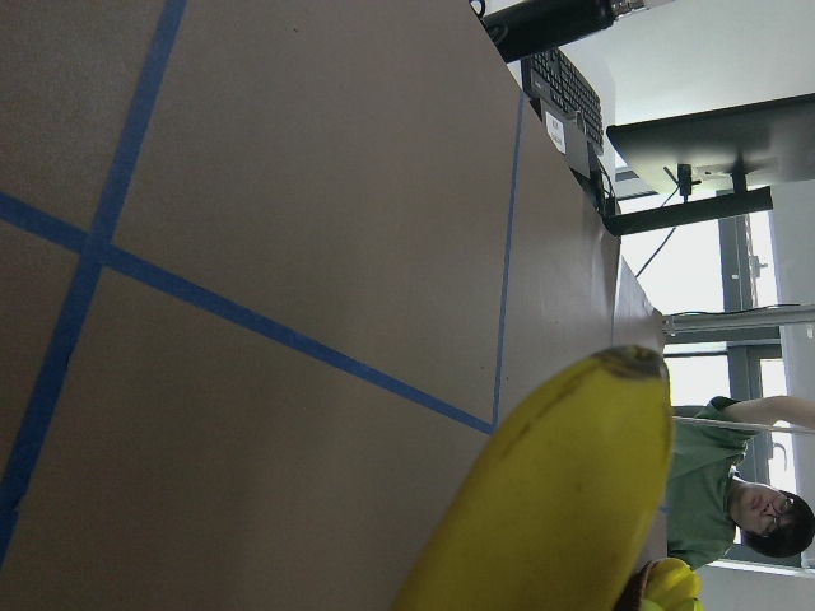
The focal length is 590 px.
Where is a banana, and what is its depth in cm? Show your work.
Location: (544, 525)
Endpoints: (479, 456), (640, 546)
Apparent span = √((640 − 479)² + (546 − 456)²) = 184 px
Physical span ≈ 3.6 cm
Depth = focal length × physical span / apparent span = 590 × 3.6 / 184 = 11.5 cm
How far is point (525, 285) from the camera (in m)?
0.646
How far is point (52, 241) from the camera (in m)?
0.233
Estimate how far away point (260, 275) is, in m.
0.324
